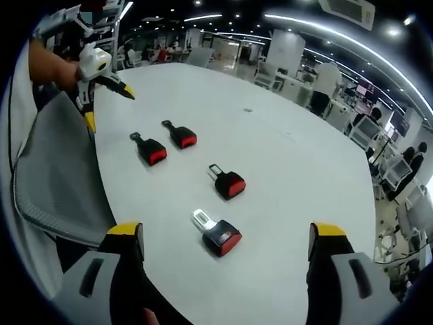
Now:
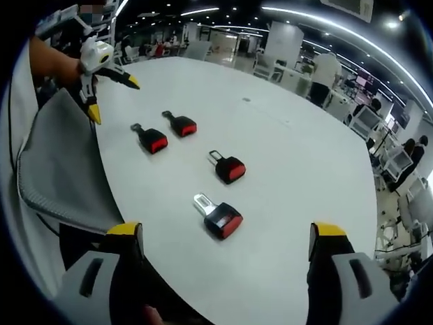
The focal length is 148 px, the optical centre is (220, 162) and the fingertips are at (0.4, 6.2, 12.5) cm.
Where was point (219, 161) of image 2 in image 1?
[219, 176]
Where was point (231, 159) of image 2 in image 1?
[231, 174]
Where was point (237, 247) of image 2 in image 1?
[235, 262]
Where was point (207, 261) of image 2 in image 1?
[204, 277]
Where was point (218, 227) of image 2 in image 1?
[216, 245]
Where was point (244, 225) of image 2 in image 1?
[242, 242]
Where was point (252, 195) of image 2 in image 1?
[251, 211]
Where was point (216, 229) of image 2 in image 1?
[214, 247]
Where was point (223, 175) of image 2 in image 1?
[223, 191]
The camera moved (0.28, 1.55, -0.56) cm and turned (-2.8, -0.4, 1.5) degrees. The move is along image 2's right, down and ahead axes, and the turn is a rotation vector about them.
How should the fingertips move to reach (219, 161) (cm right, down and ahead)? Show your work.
Match in image 1: (219, 176)
Lens distortion: small
Without the rotation = (219, 176) rotated by (2.8, 0.4, -1.5) degrees = (220, 169)
Parallax in y = 169 - 161 = 8 px, too small to triangulate
Estimated depth ~ 31.2 cm
Right of the camera = (x - centre x) * depth / focal length = (219 - 220) * 31.2 / 148 = -0.2 cm
Down from the camera = (y - centre y) * depth / focal length = (161 - 162) * 31.2 / 148 = -0.2 cm
Offset = (right, down, depth) - fingertips = (-0.2, -0.2, 31.2) - (0.4, 6.2, 12.5) = (-0.6, -6.4, 18.7) cm
Between the fingers? no
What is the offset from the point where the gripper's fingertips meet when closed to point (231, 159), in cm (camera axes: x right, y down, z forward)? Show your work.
Match in image 1: (231, 174)
Lens distortion: small
Without the rotation = (231, 174) rotated by (2.8, 0.4, -1.5) degrees = (232, 166)
Parallax in y = 166 - 159 = 7 px, too small to triangulate
Estimated depth ~ 31.6 cm
Right of the camera = (x - centre x) * depth / focal length = (231 - 220) * 31.6 / 148 = 2.3 cm
Down from the camera = (y - centre y) * depth / focal length = (159 - 162) * 31.6 / 148 = -0.6 cm
Offset = (right, down, depth) - fingertips = (2.3, -0.6, 31.6) - (0.4, 6.2, 12.5) = (1.9, -6.8, 19.1) cm
Between the fingers? no
